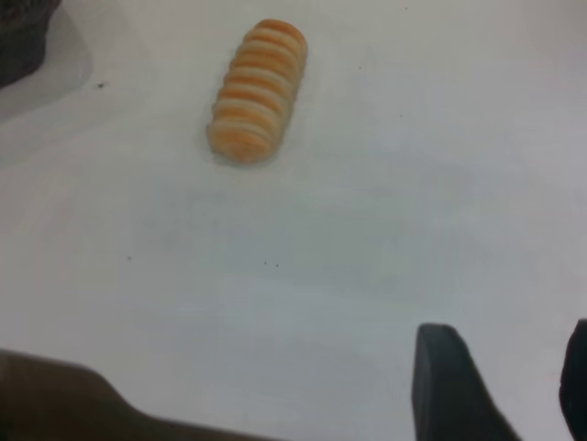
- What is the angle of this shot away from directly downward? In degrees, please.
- 27°
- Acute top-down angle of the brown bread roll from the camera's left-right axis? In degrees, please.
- 77°
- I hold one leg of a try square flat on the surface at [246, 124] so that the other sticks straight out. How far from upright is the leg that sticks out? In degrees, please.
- 9°
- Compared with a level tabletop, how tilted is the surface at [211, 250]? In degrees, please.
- 0°
